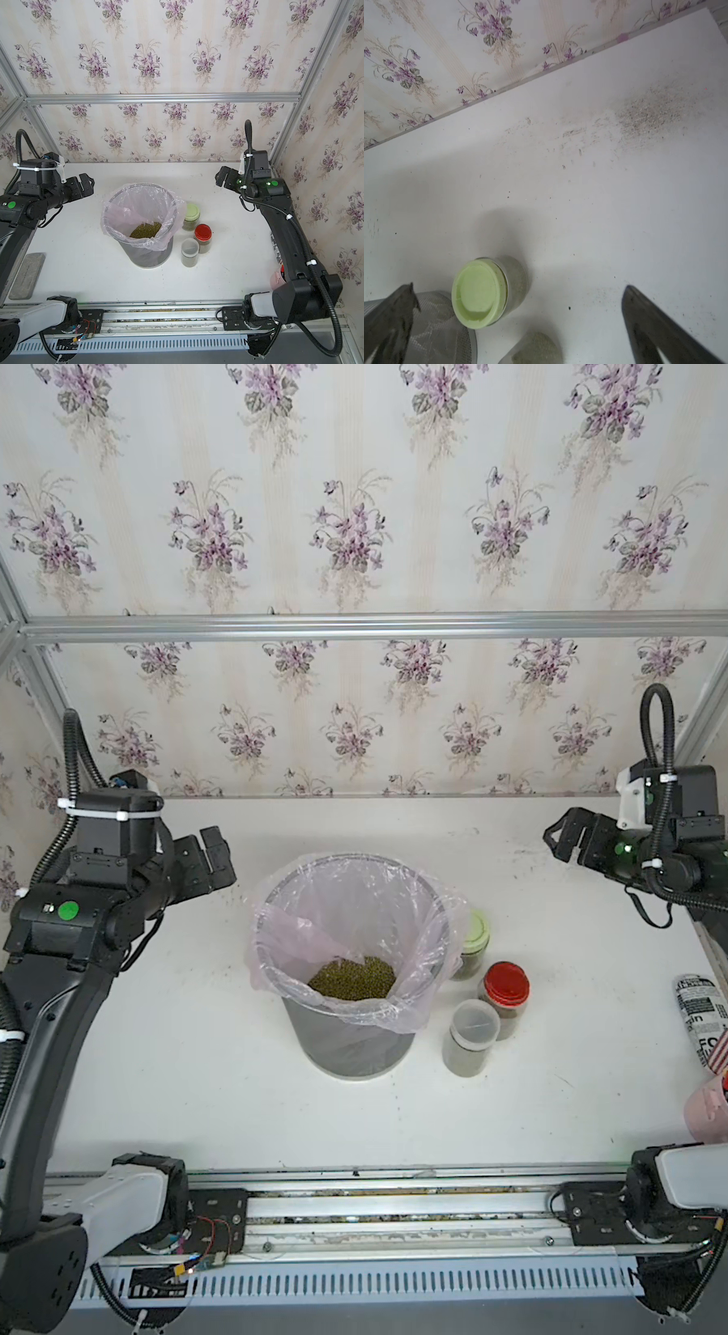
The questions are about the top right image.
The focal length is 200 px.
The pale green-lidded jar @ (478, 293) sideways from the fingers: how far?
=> Probably 0.053 metres left.
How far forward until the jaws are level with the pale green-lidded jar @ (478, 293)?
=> Approx. 0.125 metres.
